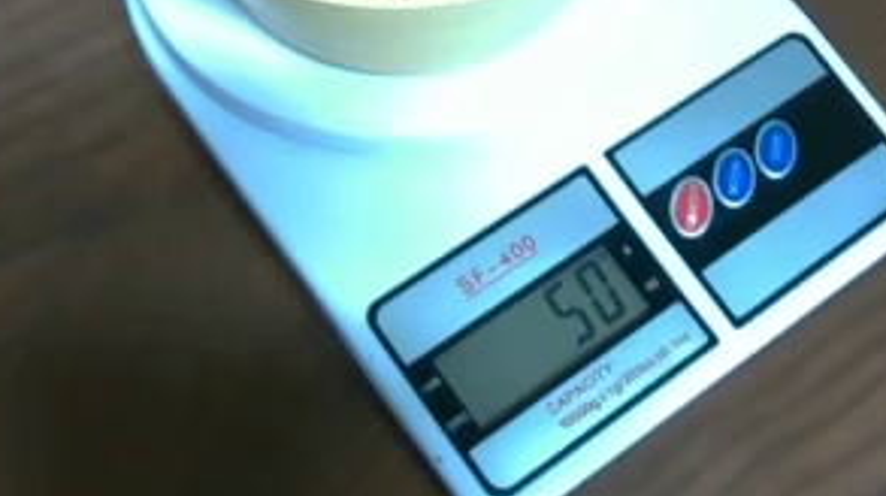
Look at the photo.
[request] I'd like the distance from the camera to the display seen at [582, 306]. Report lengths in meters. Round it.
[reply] 0.24 m
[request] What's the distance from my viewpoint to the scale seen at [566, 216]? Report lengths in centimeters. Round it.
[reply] 24 cm
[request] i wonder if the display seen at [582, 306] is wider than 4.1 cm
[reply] no
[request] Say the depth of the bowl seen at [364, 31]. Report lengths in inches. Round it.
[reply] 8 in
